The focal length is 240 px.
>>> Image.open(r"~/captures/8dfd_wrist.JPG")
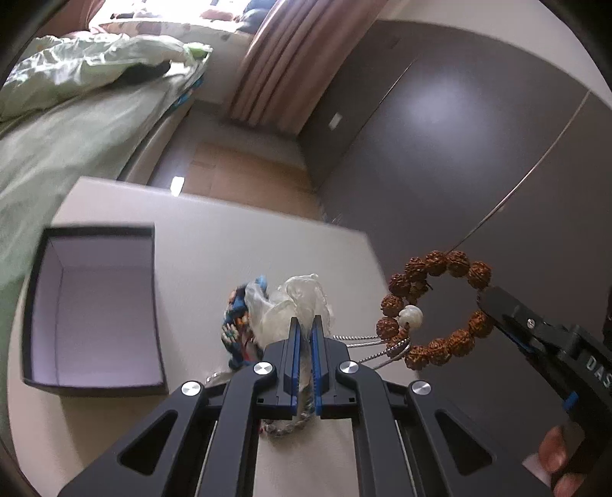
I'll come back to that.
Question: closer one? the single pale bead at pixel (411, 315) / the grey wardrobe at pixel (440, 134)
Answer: the single pale bead

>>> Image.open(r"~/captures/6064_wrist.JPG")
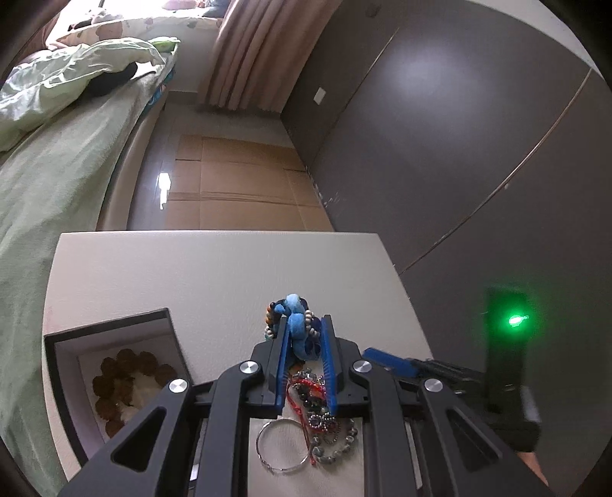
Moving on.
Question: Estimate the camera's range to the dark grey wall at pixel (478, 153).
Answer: 45.3 centimetres

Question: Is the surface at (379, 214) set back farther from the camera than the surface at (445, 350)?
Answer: yes

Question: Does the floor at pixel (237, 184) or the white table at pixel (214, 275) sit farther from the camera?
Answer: the floor

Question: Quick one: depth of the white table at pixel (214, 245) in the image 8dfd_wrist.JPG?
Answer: 23.2 centimetres

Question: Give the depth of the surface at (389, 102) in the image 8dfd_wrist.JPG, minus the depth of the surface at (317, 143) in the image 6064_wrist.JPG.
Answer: -30.5 centimetres

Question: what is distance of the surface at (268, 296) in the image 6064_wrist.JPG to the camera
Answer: 23.1 centimetres

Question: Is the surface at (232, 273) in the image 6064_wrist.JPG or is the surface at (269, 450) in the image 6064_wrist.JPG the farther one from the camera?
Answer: the surface at (232, 273) in the image 6064_wrist.JPG

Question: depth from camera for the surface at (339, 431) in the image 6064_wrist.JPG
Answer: 17.7 centimetres

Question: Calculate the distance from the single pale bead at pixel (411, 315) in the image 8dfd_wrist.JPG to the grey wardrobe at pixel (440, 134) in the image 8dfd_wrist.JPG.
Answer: 75.2 centimetres

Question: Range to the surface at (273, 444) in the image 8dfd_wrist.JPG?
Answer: 14.3 centimetres

